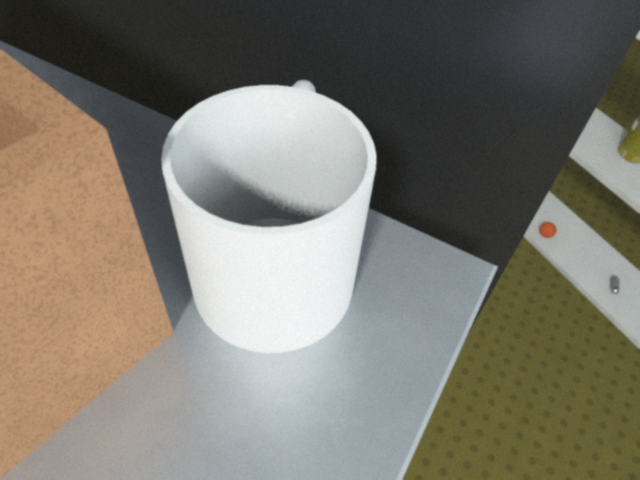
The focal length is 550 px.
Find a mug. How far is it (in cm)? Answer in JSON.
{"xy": [270, 183], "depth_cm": 26.6}
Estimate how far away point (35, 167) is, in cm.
14.4
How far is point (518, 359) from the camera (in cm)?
125.2
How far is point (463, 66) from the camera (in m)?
0.313
